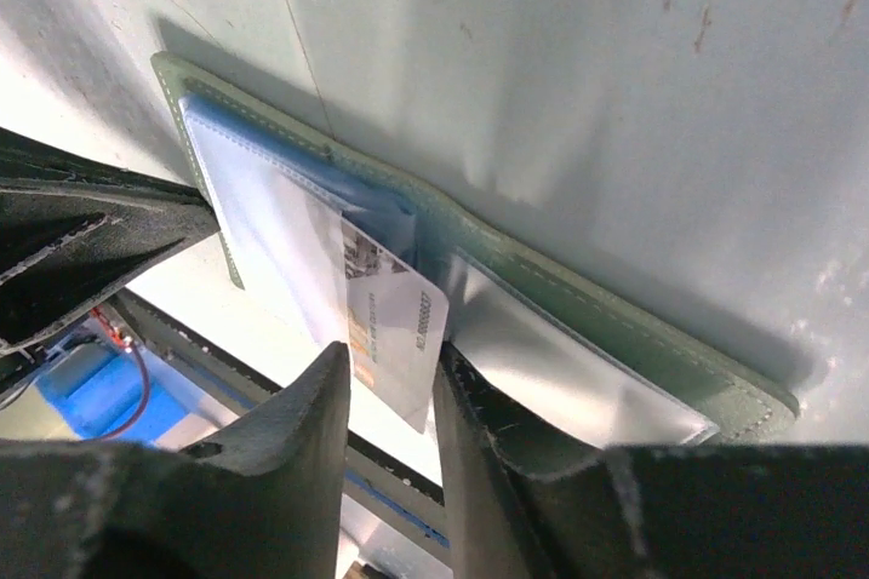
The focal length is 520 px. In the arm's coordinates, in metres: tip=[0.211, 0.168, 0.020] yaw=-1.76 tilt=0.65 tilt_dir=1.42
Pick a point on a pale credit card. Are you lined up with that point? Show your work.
Pale credit card: pixel (390, 319)
Spot straight below the gripper: (391, 350)
Gap right in the picture ~ 0.002 m
Gap up in the picture ~ 0.021 m
Picture right, in the arm's axes = (cos(yaw), sin(yaw)) = (cos(-1.76), sin(-1.76)) = (-0.188, -0.982)
Picture up, in the arm's axes = (-sin(yaw), cos(yaw)) = (0.982, -0.188)
Move = gap right * picture right + gap up * picture up = 0.002 * (-0.188, -0.982) + 0.021 * (0.982, -0.188) = (0.020, -0.006) m
Target = tip + move = (0.211, 0.168) + (0.020, -0.006) = (0.231, 0.162) m
Distance to move = sqrt(0.020**2 + (-0.006)**2) = 0.021 m
Lined up (within 0.02 m)? 0.021 >= 0.02, so no
